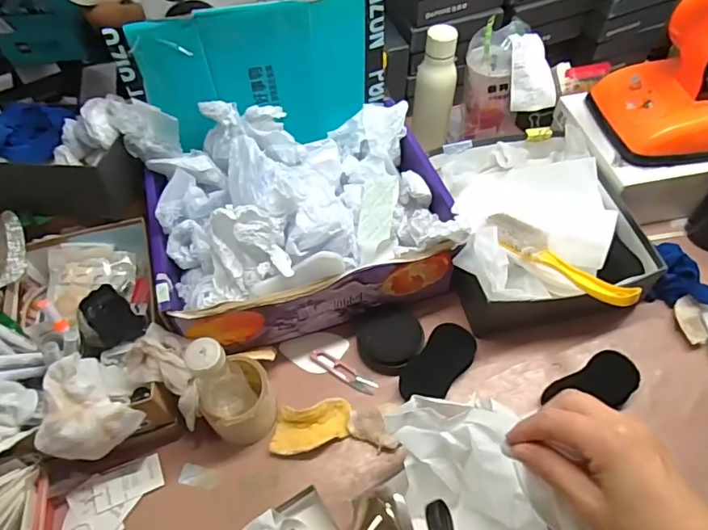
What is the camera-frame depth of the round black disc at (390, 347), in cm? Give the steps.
Edge pixels: (356, 343), (424, 343)
Actual size parallel to the image plane ≈ 9.6 cm
Size in pixels = 424 - 356 = 68 px
Focal length ≈ 510 px
Depth = focal length * actual size / size in pixels = 510 * 9.6 / 68 = 72.0 cm
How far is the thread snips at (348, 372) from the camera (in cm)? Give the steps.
Edge pixels: (311, 352), (372, 391)
Actual size parallel to the image plane ≈ 10.3 cm
Size in pixels = sqrt((372 - 311)^2 + (391 - 352)^2) = 72 px
Depth = focal length * actual size / size in pixels = 510 * 10.3 / 72 = 73.0 cm
